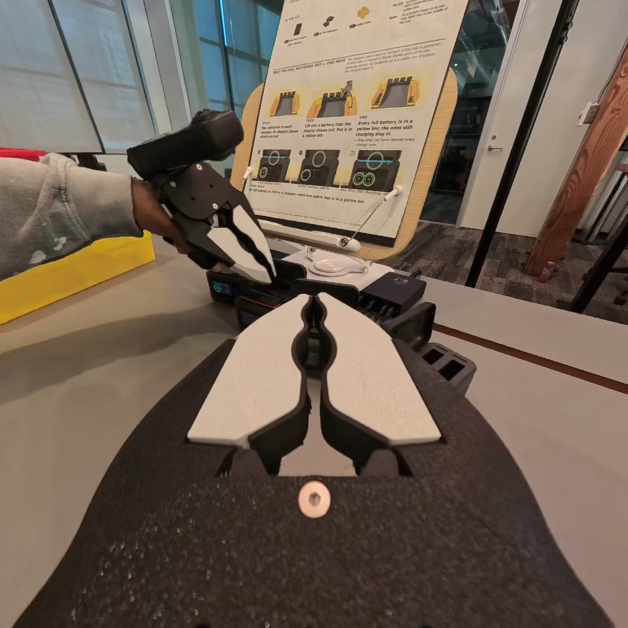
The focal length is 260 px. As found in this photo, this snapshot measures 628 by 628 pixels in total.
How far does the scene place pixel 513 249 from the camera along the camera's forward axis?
2.757 metres

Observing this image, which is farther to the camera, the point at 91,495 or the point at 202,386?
the point at 91,495

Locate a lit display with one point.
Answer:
(221,289)

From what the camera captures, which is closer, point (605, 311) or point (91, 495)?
point (91, 495)

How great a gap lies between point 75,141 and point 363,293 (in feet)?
13.965

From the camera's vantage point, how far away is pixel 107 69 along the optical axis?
3050mm

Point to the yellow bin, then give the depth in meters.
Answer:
(67, 271), 0.424 meters

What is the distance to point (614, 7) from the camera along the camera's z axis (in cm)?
216.0

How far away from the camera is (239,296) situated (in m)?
0.335

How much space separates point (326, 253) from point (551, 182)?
11.781 feet

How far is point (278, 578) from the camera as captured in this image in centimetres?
4.1

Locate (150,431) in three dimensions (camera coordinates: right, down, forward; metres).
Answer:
(-0.040, 0.029, 0.066)

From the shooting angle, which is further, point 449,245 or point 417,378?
point 449,245

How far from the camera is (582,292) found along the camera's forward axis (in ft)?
4.707

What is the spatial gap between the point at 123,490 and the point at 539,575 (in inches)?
2.96

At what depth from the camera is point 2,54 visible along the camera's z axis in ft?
8.025

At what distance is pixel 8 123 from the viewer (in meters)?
2.586

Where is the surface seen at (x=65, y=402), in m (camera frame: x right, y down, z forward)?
(-0.242, 0.086, 0.259)

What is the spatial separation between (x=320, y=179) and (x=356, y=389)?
1.227ft
